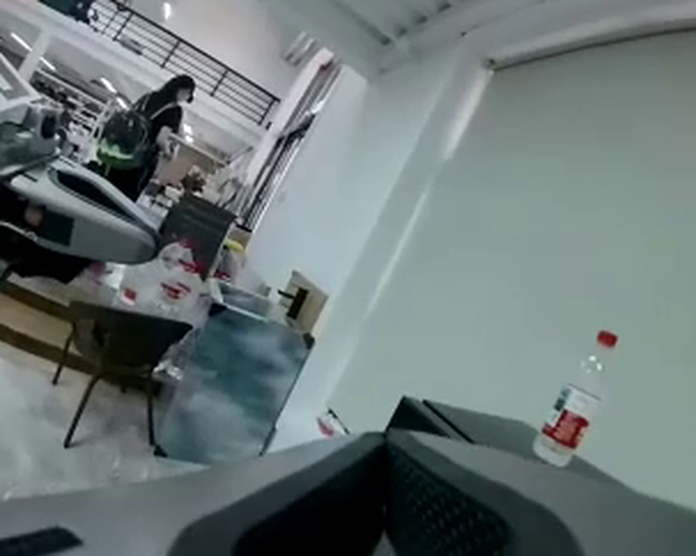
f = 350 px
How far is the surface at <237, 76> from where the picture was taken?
19.4 feet.

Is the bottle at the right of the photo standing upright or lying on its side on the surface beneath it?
Standing upright

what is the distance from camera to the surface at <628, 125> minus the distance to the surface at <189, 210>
-5.7 feet.

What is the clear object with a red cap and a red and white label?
A plastic bottle

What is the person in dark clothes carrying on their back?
The person in dark clothes has a backpack on their back.

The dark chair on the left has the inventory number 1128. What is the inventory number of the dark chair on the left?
The dark chair's inventory number is 1128.

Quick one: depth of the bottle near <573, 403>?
1.5 feet.

